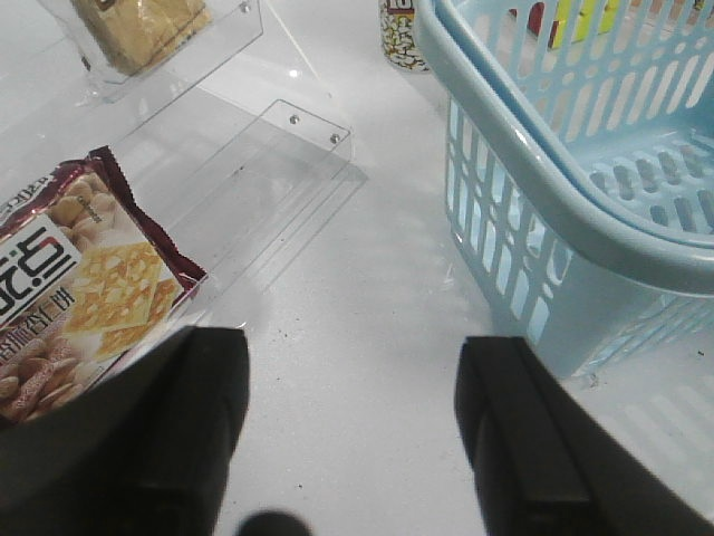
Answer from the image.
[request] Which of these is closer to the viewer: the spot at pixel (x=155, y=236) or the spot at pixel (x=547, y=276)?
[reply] spot at pixel (x=547, y=276)
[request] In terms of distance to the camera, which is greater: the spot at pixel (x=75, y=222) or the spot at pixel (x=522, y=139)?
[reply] spot at pixel (x=75, y=222)
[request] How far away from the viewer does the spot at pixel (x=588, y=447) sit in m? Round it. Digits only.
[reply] 0.08
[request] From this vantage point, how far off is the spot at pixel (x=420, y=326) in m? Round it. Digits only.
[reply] 0.38
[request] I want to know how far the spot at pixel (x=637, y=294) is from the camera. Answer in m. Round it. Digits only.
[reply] 0.24
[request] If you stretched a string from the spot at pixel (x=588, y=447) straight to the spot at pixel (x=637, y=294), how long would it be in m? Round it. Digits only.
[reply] 0.19
